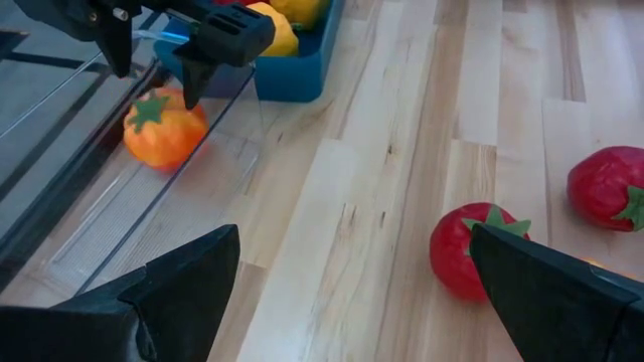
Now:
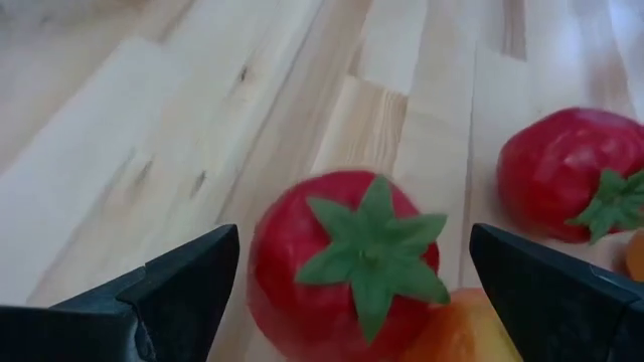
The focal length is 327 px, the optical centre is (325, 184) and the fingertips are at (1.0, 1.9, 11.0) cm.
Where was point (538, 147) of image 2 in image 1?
[589, 174]
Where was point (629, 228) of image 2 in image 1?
out of view
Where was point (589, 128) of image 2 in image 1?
[620, 161]
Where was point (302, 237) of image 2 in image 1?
[461, 237]
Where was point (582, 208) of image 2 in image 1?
[620, 209]
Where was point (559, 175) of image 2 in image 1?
[603, 191]
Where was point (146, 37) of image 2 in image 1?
[331, 138]
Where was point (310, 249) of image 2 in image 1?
[466, 241]
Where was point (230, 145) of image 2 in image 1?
[394, 194]
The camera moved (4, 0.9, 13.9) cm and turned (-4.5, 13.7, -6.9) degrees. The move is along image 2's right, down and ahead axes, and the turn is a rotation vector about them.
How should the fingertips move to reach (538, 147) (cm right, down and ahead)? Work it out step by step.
Match in image 1: (589, 174)
Lens distortion: small
With the camera's turn undone = (589, 174) rotated by (4.5, -13.7, 6.9) degrees = (480, 175)
Parallax in x = 480 - 538 = -58 px
Pixels from centre = 480 - 325 = 155 px
Depth = (focal length · move right - pixels from centre · move ahead) / parallax = (327 · 4 - 155 · 13.9) / (-58) = (1308 - 2154.5) / (-58) = -846.5 / (-58) = 14.6 cm
Right of the camera ≈ 9.7 cm
Down from the camera ≈ -1.7 cm
Offset = (right, down, depth) - fingertips = (9.7, -1.7, 14.6) - (1.0, 1.9, 11.0) = (8.7, -3.6, 3.6) cm
Between the fingers? no
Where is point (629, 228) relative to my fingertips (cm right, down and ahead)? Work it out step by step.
Match in image 1: out of view, so can't triangulate
Estimated depth ≈ 14.5 cm
Right of the camera ≈ 13.7 cm
Down from the camera ≈ 2.0 cm
Offset = (right, down, depth) - fingertips = (13.7, 2.0, 14.5) - (1.0, 1.9, 11.0) = (12.7, 0.1, 3.5) cm
Between the fingers? no
